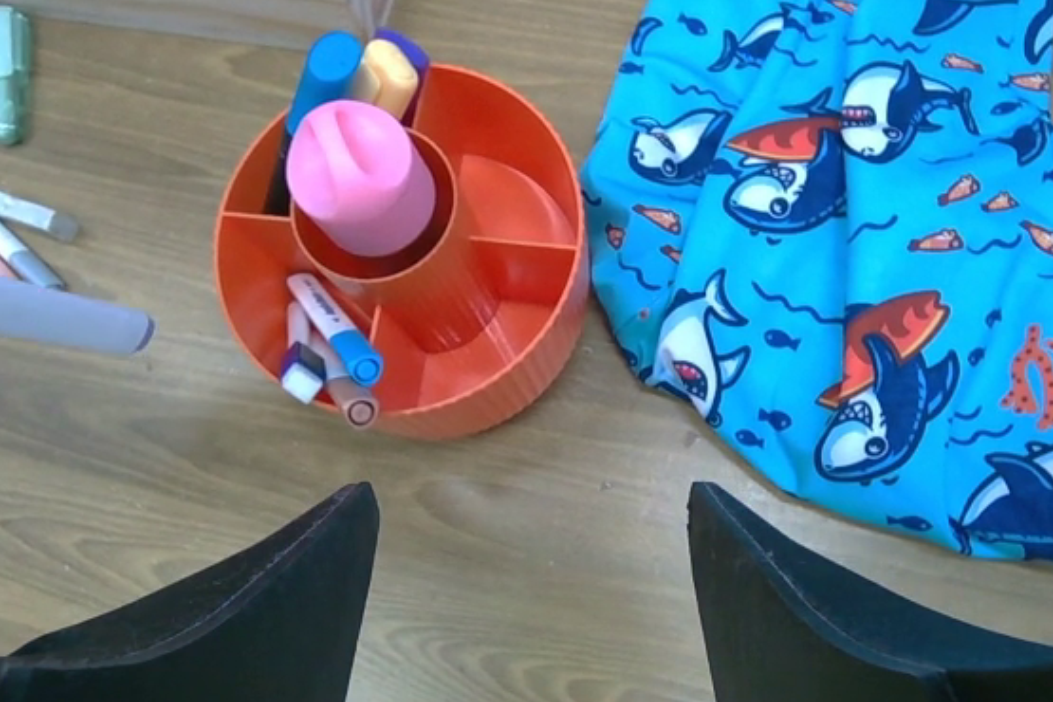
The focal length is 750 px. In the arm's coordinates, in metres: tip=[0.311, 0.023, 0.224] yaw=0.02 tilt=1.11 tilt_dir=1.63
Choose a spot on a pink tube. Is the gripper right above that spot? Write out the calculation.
Pink tube: at (361, 181)
Spot straight below the gripper: (589, 545)
Offset right in the image ≈ -0.058 m
Offset up in the image ≈ 0.104 m
Image right, in the arm's axes = (cos(yaw), sin(yaw)) = (cos(0.02), sin(0.02)) = (1.000, 0.020)
Image up, in the arm's axes = (-sin(yaw), cos(yaw)) = (-0.020, 1.000)
Move = offset right × image right + offset up × image up = -0.058 × (1.000, 0.020) + 0.104 × (-0.020, 1.000) = (-0.060, 0.103) m
New position = tip + move = (0.311, 0.023) + (-0.060, 0.103) = (0.251, 0.126) m
Length of the move = √((-0.060)² + 0.103²) = 0.119 m
Lined up (within 0.02 m)? 0.119 ≥ 0.02, so no
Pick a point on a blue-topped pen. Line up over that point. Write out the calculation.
Blue-topped pen: at (332, 61)
Spot straight below the gripper: (589, 545)
Offset right in the image ≈ -0.073 m
Offset up in the image ≈ 0.153 m
Image right, in the arm's axes = (cos(yaw), sin(yaw)) = (cos(0.02), sin(0.02)) = (1.000, 0.020)
Image up, in the arm's axes = (-sin(yaw), cos(yaw)) = (-0.020, 1.000)
Move = offset right × image right + offset up × image up = -0.073 × (1.000, 0.020) + 0.153 × (-0.020, 1.000) = (-0.076, 0.152) m
New position = tip + move = (0.311, 0.023) + (-0.076, 0.152) = (0.235, 0.175) m
Length of the move = √((-0.076)² + 0.152²) = 0.170 m
Lined up already (within 0.02 m)? 0.170 ≥ 0.02, so no
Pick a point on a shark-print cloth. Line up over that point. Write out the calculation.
Shark-print cloth: at (860, 251)
Spot straight below the gripper: (589, 545)
Offset right in the image ≈ 0.120 m
Offset up in the image ≈ 0.118 m
Image right, in the arm's axes = (cos(yaw), sin(yaw)) = (cos(0.02), sin(0.02)) = (1.000, 0.020)
Image up, in the arm's axes = (-sin(yaw), cos(yaw)) = (-0.020, 1.000)
Move = offset right × image right + offset up × image up = 0.120 × (1.000, 0.020) + 0.118 × (-0.020, 1.000) = (0.118, 0.120) m
New position = tip + move = (0.311, 0.023) + (0.118, 0.120) = (0.429, 0.143) m
Length of the move = √(0.118² + 0.120²) = 0.168 m
Lined up already (within 0.02 m)? 0.168 ≥ 0.02, so no
